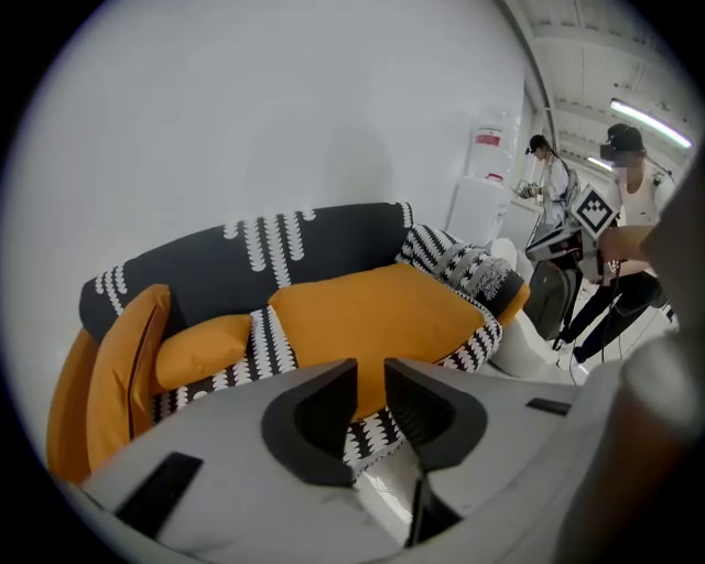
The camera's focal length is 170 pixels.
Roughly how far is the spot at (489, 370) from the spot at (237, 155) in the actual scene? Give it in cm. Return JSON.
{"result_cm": 136.2}

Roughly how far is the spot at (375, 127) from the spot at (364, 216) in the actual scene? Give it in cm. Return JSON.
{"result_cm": 35.5}

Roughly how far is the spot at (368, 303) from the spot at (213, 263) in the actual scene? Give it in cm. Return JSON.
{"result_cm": 47.4}

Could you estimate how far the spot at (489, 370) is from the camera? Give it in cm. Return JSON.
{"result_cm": 66.3}

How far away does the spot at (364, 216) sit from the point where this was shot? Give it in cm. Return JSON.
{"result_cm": 63.1}

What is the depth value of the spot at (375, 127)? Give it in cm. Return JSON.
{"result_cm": 49.6}

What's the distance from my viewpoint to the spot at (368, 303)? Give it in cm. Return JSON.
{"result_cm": 36.3}

